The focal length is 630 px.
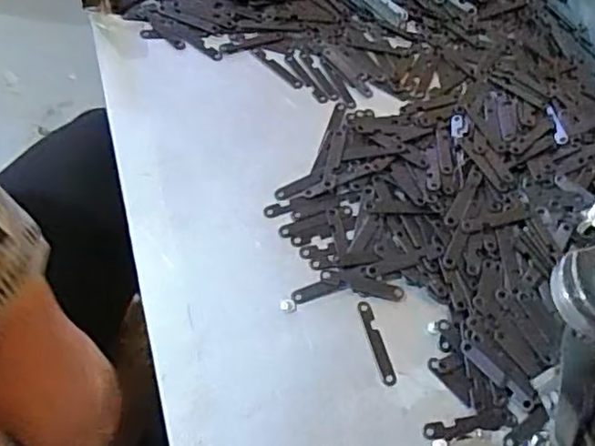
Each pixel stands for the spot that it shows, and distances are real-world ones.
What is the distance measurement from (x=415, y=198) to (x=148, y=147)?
0.181 metres

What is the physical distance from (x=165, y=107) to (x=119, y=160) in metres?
0.053

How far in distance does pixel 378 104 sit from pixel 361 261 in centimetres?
13.6

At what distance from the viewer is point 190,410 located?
1.132 ft

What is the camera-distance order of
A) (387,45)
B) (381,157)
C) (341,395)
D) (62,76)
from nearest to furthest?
(341,395) → (381,157) → (387,45) → (62,76)

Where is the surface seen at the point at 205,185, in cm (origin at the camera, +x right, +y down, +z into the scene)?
(-6.1, -2.5, 41.7)

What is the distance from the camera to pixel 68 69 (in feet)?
4.795

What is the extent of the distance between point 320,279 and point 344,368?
0.056 meters

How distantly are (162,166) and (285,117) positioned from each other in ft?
0.313

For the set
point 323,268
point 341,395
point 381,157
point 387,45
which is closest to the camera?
point 341,395

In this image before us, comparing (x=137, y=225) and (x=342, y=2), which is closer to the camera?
(x=137, y=225)

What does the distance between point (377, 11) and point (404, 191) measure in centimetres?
18.2

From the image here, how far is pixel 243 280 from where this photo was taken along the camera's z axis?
390mm

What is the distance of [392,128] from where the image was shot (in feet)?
1.486

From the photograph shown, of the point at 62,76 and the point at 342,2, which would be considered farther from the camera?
the point at 62,76

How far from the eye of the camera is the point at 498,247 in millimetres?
403

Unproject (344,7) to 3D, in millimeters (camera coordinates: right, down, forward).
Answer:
(39, -176, 515)

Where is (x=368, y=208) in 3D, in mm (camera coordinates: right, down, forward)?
(47, -9, 417)

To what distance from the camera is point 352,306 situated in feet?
1.268

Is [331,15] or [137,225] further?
[331,15]

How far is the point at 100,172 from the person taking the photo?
0.530 metres

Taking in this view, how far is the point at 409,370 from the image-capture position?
0.369 meters

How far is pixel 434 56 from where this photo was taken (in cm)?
49.8
